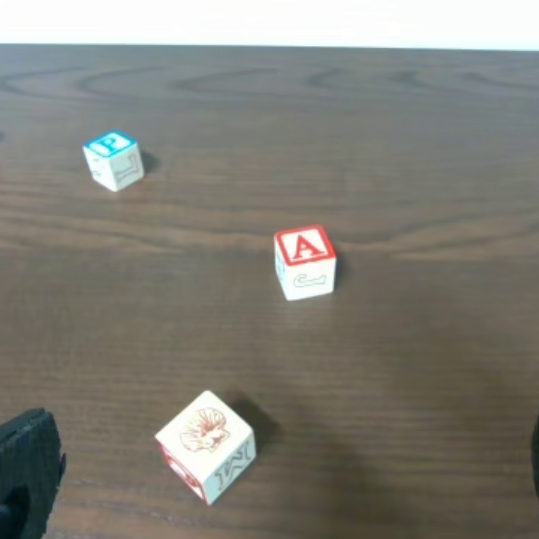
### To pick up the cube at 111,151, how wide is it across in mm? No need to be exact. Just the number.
39

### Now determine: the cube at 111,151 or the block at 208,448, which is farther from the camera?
cube

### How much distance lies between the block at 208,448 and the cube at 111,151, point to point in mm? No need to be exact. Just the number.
241

